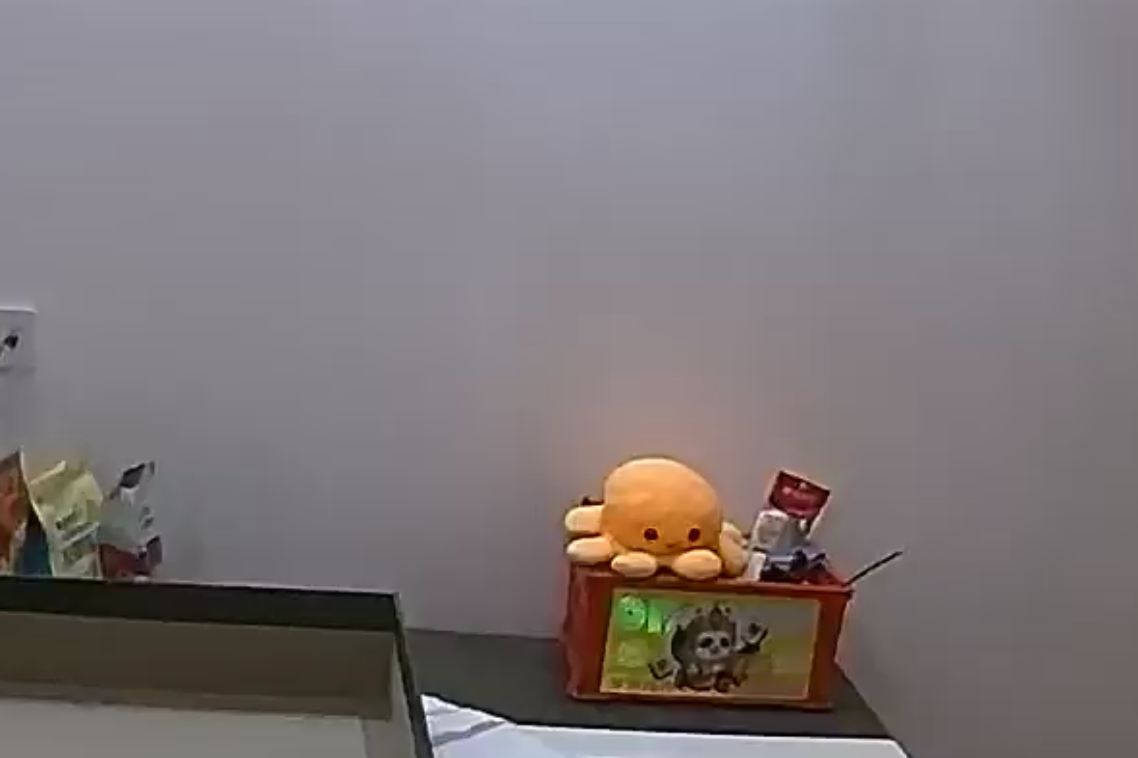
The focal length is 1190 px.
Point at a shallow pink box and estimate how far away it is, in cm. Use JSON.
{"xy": [228, 757], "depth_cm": 49.2}
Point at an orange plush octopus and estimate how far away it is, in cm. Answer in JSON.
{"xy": [658, 514], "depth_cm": 134.9}
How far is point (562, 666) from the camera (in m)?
1.478
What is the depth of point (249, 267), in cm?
142.2
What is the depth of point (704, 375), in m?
1.518
